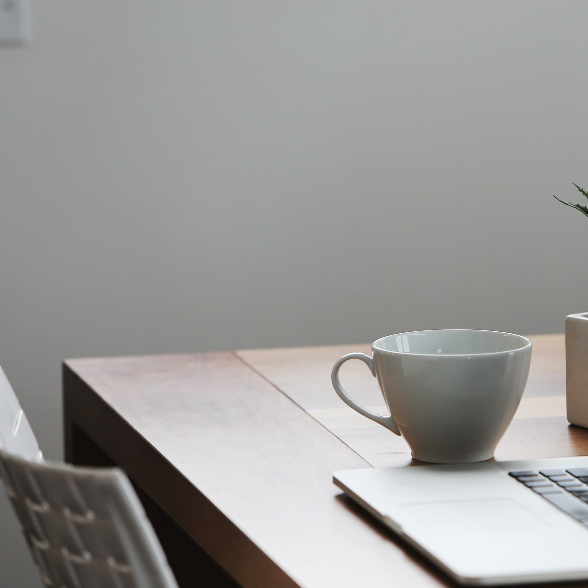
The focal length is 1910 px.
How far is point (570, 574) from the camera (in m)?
0.982
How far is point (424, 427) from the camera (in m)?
1.214
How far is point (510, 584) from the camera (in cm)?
97.8
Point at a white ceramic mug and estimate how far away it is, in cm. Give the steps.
Location: (446, 389)
Edge pixels: (333, 386), (523, 389)
Span in pixels = sqrt((523 - 333)^2 + (389 - 386)^2) = 190 px
True span ≈ 12.1 cm
Distance from the camera = focal length * true span / span in pixels = 1910 * 12.1 / 190 = 121.6 cm
